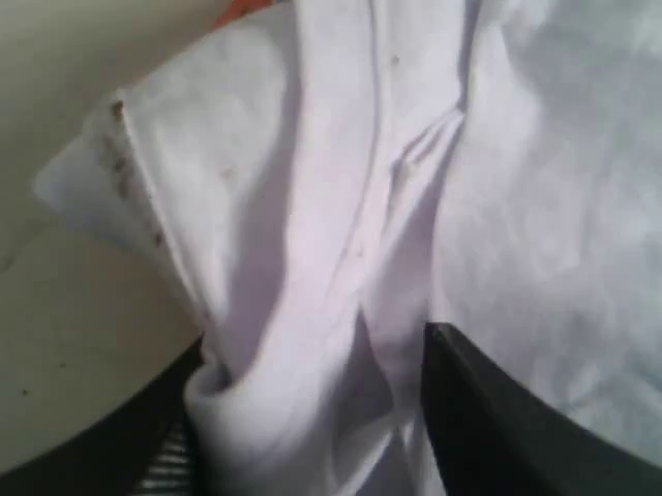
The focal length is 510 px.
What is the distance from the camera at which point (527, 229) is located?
0.148 metres

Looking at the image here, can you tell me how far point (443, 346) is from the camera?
10.2cm

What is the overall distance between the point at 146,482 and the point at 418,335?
0.087 m

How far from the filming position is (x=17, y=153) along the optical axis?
0.453ft

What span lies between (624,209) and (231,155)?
118 millimetres

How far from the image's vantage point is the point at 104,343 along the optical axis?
137 mm

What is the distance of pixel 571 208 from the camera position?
5.92 inches

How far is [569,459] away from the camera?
6.6 centimetres

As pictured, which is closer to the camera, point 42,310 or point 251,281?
point 251,281

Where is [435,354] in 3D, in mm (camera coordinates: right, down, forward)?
(22, 27, 107)

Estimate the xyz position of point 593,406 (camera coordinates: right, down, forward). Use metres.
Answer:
(0.074, 0.051, 0.144)

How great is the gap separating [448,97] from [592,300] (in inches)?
2.80

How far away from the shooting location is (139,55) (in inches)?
5.60

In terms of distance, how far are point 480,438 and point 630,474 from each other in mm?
24

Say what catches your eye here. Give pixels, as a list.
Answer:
- white T-shirt [311, 207]

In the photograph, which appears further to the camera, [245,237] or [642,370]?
[642,370]

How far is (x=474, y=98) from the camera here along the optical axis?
148mm
